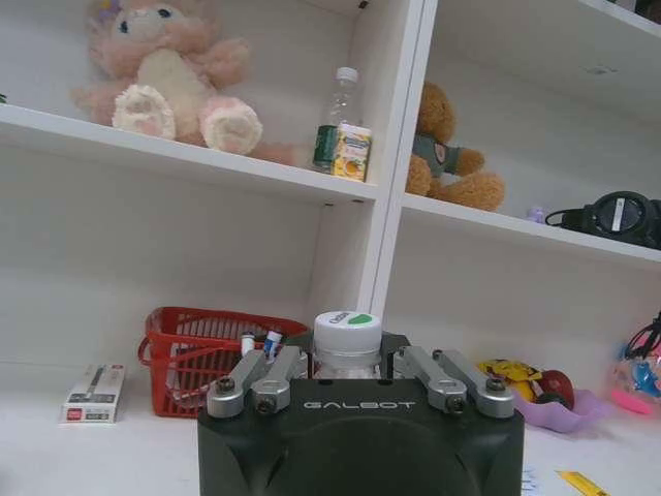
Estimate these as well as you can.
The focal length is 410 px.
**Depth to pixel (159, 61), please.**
approximately 0.547 m

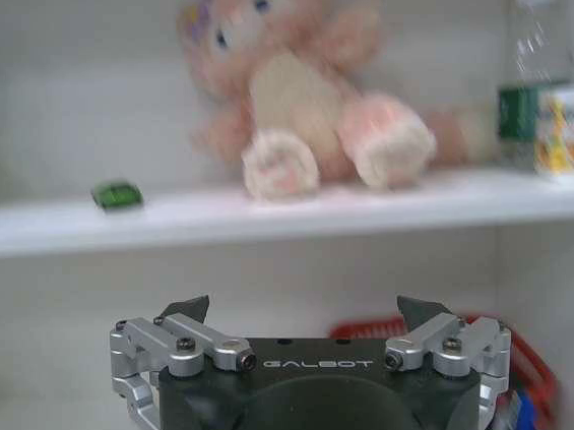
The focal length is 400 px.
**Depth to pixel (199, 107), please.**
approximately 0.554 m

